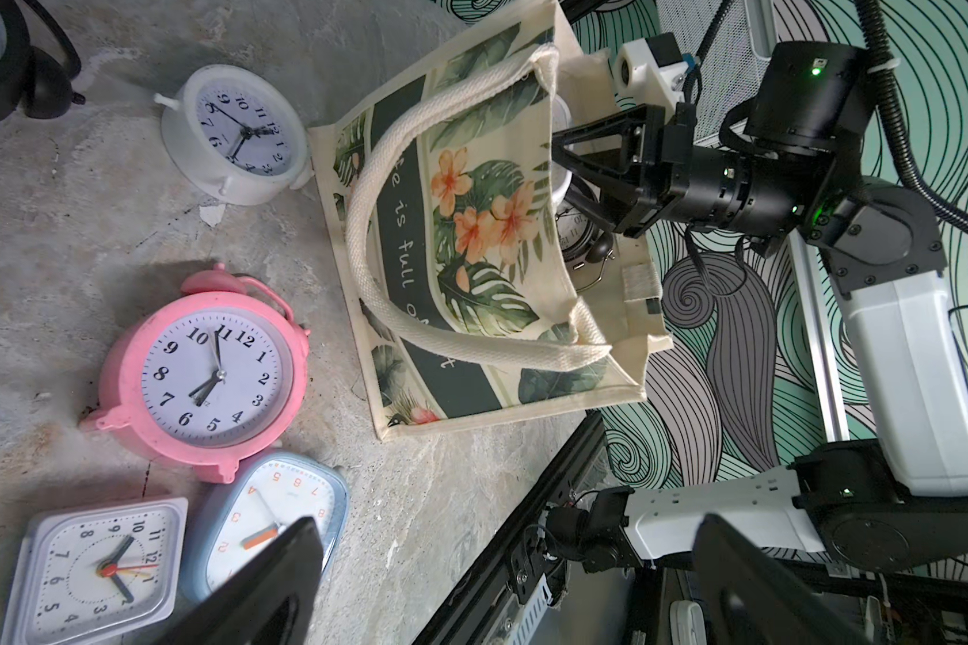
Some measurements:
> Which vertical rule-of-thirds line is the pink round alarm clock at pixel (203, 373) farther from: left or right?
right
> Would you need to subtract from the pink round alarm clock at pixel (203, 373)'s x-coordinate to reach the centre's x?
no
> Is it false that the blue alarm clock at pixel (284, 488) sits left of the photo's centre?
no
